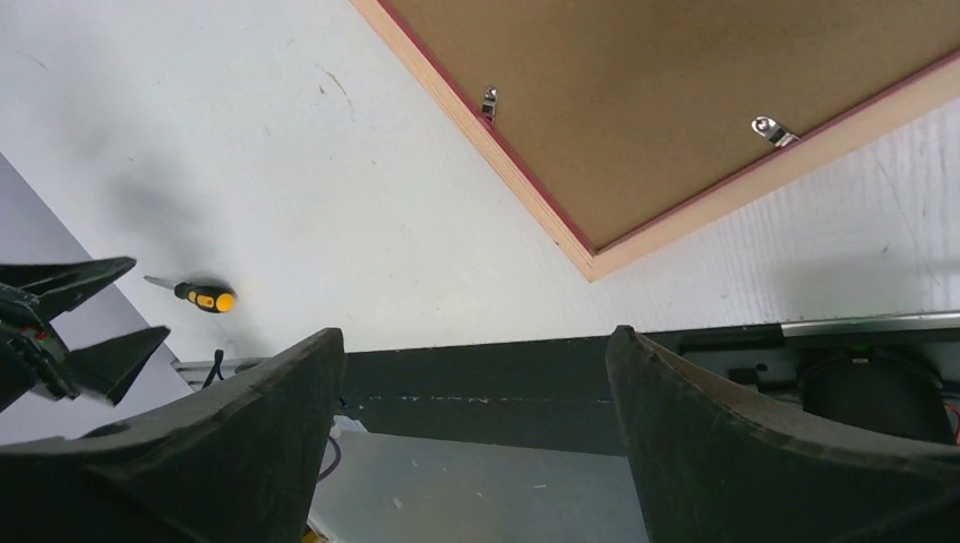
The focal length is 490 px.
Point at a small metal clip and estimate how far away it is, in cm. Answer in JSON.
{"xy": [764, 125], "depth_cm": 22.8}
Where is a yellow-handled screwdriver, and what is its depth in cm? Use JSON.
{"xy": [211, 296], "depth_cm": 56.1}
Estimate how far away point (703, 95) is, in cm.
23.1
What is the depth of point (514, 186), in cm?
29.8
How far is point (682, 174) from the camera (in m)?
0.256
